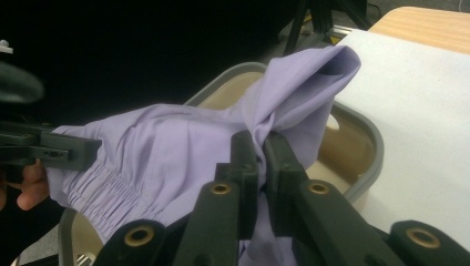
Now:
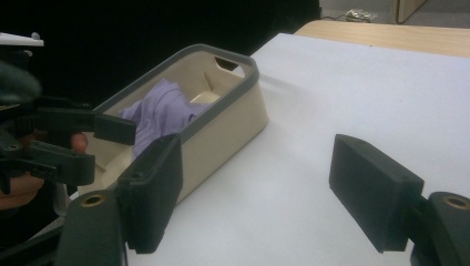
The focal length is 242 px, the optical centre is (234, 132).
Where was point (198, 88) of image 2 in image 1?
hidden
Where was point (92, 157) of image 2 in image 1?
moved
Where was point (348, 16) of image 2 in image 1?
out of view
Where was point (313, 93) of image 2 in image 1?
[437, 153]
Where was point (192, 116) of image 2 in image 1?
hidden
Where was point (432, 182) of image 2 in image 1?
out of view
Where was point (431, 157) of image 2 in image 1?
out of view
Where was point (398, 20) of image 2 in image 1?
out of view
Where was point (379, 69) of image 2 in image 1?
out of view
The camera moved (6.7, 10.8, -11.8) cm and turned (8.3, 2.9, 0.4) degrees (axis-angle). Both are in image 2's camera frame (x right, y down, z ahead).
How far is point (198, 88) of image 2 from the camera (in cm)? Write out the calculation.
Match in image 1: hidden, so can't triangulate
Depth by eye: about 44.6 cm
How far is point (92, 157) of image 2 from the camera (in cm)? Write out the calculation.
Match in image 1: it moved, so can't triangulate
Depth by eye: about 16.0 cm
